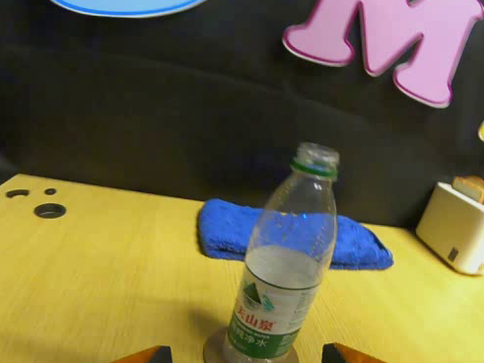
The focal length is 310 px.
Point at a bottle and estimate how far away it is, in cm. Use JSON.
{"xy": [296, 228], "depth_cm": 21.0}
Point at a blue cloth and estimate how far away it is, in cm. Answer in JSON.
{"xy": [226, 220], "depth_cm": 49.8}
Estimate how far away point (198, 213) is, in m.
0.544
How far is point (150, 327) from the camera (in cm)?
28.5
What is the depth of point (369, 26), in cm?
40.1
